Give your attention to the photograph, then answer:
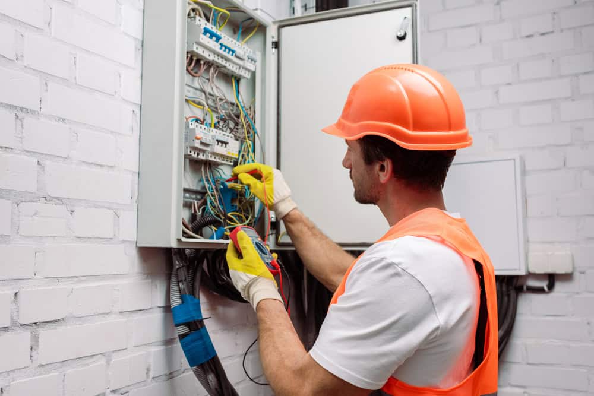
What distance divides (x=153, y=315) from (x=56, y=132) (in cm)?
56

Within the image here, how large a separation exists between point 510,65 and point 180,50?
56.1 inches

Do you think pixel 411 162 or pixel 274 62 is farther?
pixel 274 62

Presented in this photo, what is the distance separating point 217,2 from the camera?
5.49 feet

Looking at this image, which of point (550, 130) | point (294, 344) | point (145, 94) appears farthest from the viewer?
point (550, 130)

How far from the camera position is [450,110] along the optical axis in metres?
1.17

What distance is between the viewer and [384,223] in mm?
1689

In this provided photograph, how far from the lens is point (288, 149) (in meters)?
1.82

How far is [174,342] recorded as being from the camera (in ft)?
4.99

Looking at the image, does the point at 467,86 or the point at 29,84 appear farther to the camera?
the point at 467,86

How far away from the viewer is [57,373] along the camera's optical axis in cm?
118

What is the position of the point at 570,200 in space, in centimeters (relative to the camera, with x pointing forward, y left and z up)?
(205, -106, -1)

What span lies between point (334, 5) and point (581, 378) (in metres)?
1.74

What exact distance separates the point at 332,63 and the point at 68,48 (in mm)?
853

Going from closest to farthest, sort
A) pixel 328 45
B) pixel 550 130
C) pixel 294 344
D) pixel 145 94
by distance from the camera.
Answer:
pixel 294 344, pixel 145 94, pixel 328 45, pixel 550 130

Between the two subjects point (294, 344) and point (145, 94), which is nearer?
point (294, 344)

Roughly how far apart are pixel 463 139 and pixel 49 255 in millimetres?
953

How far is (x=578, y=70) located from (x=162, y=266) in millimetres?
1748

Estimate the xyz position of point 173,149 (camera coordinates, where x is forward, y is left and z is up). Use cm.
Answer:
(139, 32, 13)

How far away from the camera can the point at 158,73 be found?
1.43m

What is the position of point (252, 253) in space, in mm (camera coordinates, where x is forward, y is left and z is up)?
(1387, 118, -145)

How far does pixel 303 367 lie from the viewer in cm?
104

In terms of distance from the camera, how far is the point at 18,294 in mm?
1099
